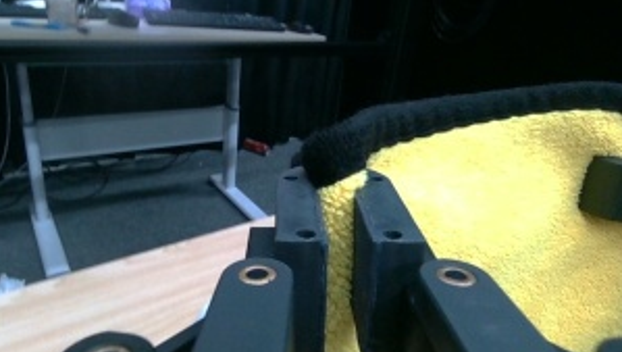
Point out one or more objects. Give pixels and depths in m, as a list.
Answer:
- yellow cloth (510,211): 0.153 m

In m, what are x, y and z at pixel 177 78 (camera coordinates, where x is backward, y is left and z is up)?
(-2.009, 0.603, 0.441)

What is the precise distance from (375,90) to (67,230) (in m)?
1.195

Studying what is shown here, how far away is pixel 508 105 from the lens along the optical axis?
149 millimetres

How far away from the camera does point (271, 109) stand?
247.8 centimetres

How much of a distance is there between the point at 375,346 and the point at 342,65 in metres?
2.666

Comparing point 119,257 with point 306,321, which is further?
point 119,257

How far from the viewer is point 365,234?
0.083 meters

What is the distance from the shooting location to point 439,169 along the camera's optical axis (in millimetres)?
132

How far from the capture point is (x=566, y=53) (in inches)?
46.23

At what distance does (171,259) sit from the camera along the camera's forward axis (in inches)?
20.18

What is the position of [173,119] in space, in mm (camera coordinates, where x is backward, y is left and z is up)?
(-1742, 539, 220)

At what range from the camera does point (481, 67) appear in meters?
1.376

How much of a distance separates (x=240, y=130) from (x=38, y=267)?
1.264 metres

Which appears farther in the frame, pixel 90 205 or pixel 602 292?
pixel 90 205

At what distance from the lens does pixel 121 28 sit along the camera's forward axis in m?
1.204

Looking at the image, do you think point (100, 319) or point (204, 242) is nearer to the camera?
point (100, 319)

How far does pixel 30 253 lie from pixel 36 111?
22.24 inches
